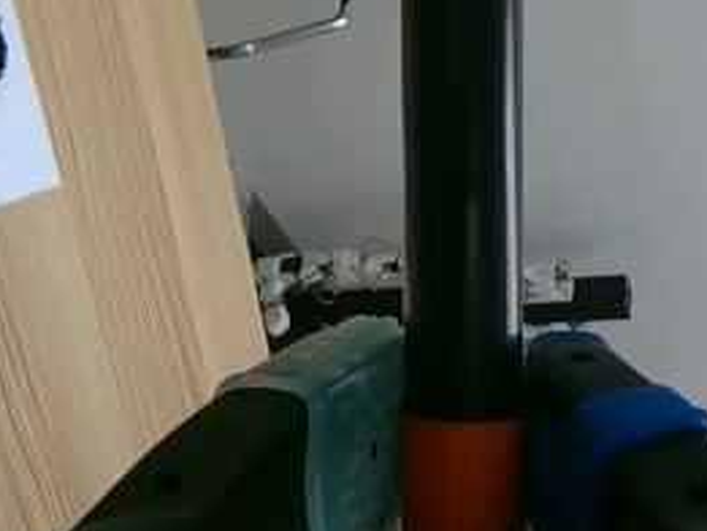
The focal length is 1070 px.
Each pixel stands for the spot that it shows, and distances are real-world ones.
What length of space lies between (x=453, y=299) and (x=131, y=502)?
0.041m

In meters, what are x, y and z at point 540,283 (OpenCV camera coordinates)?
(0.326, 0.031, 1.839)

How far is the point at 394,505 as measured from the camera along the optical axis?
11.9cm

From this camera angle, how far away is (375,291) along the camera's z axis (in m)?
2.006

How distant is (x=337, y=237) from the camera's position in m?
2.156

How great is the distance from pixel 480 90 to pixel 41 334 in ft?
1.404

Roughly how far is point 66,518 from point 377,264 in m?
1.445

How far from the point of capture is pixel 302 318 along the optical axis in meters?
2.069

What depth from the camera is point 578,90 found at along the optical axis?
5.491 feet

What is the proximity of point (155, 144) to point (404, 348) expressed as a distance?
50.3cm

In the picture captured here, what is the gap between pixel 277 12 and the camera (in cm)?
166.4

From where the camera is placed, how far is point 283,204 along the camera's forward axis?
2.111 m

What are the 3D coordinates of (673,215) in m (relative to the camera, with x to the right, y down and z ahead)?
(0.577, -0.093, 1.872)

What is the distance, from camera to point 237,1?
166.6 centimetres

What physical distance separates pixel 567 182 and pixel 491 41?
1.794 m

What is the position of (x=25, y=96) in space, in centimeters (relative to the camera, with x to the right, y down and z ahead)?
(-10.8, -5.6, 38.8)

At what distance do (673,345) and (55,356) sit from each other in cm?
191.3

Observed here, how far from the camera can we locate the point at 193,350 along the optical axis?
2.044ft
